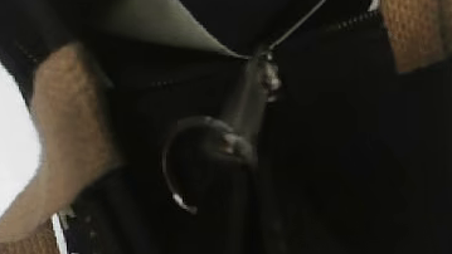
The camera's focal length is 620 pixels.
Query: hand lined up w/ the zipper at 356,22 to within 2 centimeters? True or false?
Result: False
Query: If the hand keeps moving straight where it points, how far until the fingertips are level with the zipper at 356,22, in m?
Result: 0.025 meters
